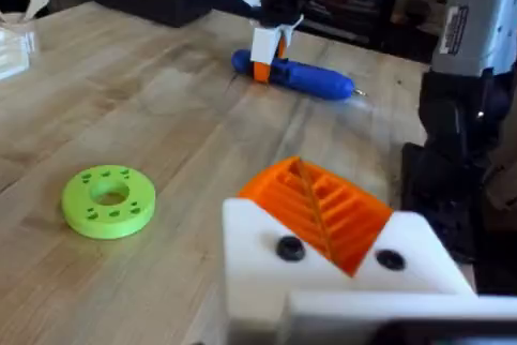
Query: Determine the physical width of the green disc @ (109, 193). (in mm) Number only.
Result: 88
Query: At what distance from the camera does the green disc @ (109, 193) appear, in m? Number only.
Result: 0.409
